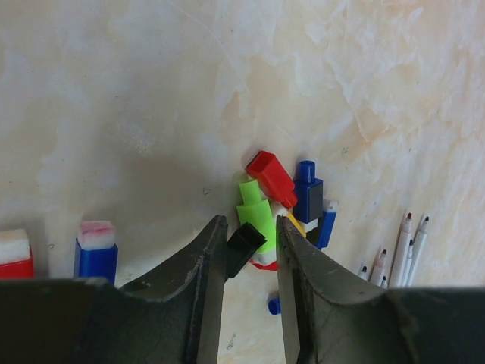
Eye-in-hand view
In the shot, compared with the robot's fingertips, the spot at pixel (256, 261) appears lower.
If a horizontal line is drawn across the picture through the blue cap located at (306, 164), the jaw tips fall below it.
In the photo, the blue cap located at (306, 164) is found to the right of the gripper.
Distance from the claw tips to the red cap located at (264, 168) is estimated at 1.0 inches.
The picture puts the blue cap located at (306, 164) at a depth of 7.0 inches.
